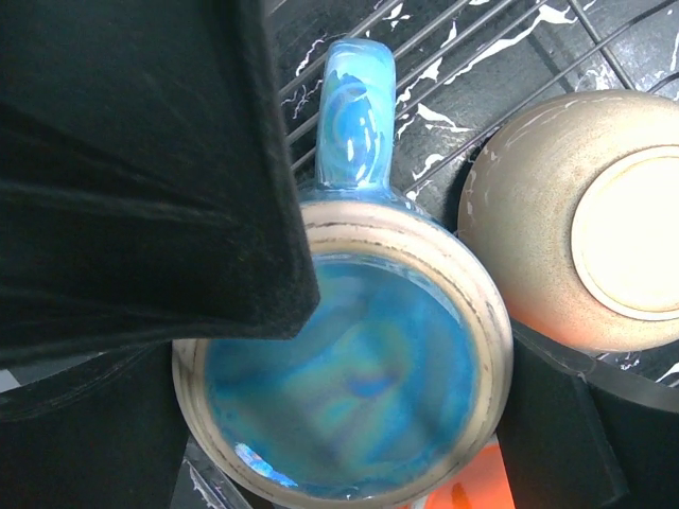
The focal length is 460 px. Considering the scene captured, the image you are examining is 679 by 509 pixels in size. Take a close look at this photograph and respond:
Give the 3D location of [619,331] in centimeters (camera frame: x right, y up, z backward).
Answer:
(10.0, -2.8, -16.1)

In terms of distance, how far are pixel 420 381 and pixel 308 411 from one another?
0.092 ft

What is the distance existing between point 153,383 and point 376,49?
10.1 centimetres

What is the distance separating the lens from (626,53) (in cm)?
22.1

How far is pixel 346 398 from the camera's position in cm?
10.9

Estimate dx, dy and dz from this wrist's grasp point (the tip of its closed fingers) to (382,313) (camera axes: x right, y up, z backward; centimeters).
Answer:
(0.8, 0.7, 4.5)

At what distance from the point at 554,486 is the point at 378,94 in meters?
0.098

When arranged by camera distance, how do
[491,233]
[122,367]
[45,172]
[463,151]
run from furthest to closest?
[463,151] → [491,233] → [122,367] → [45,172]

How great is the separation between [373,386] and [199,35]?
0.269 ft

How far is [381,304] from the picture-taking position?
4.05 inches

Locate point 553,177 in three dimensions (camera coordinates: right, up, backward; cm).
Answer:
(7.1, 2.6, -15.1)

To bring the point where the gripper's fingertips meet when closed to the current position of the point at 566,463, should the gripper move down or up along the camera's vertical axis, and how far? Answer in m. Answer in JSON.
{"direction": "down", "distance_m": 0.020}

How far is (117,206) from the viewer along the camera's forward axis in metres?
0.062

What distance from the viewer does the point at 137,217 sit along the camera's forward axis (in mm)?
64

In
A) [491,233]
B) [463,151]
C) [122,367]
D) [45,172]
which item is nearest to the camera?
[45,172]

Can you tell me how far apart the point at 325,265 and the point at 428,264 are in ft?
0.073

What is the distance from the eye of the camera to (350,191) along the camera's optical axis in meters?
0.110

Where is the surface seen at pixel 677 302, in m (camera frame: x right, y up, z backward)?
(0.114, -0.016, -0.150)

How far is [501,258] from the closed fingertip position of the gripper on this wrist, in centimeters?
6.7

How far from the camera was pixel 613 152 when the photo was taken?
0.147m

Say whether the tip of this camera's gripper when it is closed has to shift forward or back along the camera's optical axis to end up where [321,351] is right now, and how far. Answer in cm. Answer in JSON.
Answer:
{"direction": "back", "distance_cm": 4.2}

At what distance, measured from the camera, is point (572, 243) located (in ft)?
0.498

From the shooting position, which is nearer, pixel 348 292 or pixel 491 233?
pixel 348 292

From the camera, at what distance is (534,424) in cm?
10.2

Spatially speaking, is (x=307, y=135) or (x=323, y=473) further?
(x=307, y=135)

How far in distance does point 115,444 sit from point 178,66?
0.236 feet

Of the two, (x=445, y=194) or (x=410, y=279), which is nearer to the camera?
(x=410, y=279)
